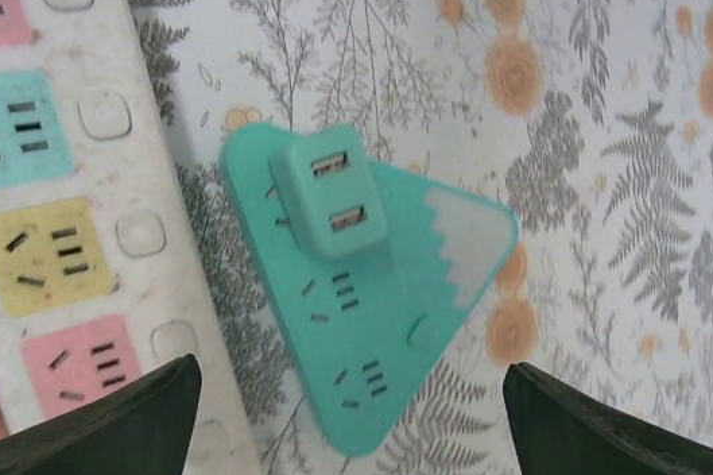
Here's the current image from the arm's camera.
Determine how far the end effector tips are from the teal cube plug seen at x=325, y=185. Report lengths in centimetres. Format: JSON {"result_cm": 6.1}
Estimate the straight-line distance from the gripper tips to the white power strip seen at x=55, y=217. Report lengths in centimetres. Format: JSON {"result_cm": 11.4}
How long is a straight line from the fingertips to the socket seen at x=45, y=255? Report lengths in centimetres. Format: JSON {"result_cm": 11.3}
